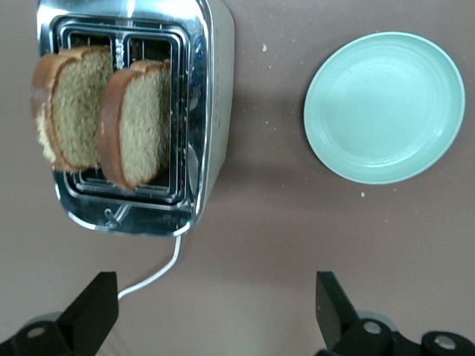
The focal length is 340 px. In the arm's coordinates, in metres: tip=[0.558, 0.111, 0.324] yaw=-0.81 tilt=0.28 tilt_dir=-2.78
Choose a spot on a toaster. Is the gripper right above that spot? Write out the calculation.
Toaster: at (144, 10)
Going straight down, the gripper lands at: (257, 115)
Error right in the image ≈ -0.080 m
Error up in the image ≈ 0.130 m
Image right, in the arm's axes = (cos(yaw), sin(yaw)) = (cos(-0.81), sin(-0.81)) = (0.689, -0.724)
Image up, in the arm's axes = (-sin(yaw), cos(yaw)) = (0.724, 0.689)
Move = error right · image right + error up · image up = -0.080 · (0.689, -0.724) + 0.130 · (0.724, 0.689) = (0.039, 0.147) m
Goal = tip + move = (0.558, 0.111) + (0.039, 0.147) = (0.597, 0.258) m
Length of the move = √(0.039² + 0.147²) = 0.152 m
Lined up (within 0.02 m)? 0.152 ≥ 0.02, so no
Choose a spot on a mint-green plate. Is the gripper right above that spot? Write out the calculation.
Mint-green plate: at (385, 100)
Going straight down, the gripper lands at: (257, 115)
Error right in the image ≈ 0.170 m
Error up in the image ≈ 0.023 m
Image right, in the arm's axes = (cos(yaw), sin(yaw)) = (cos(-0.81), sin(-0.81)) = (0.689, -0.724)
Image up, in the arm's axes = (-sin(yaw), cos(yaw)) = (0.724, 0.689)
Move = error right · image right + error up · image up = 0.170 · (0.689, -0.724) + 0.023 · (0.724, 0.689) = (0.134, -0.107) m
Goal = tip + move = (0.558, 0.111) + (0.134, -0.107) = (0.692, 0.004) m
Length of the move = √(0.134² + (-0.107)²) = 0.171 m
Lined up (within 0.02 m)? 0.171 ≥ 0.02, so no
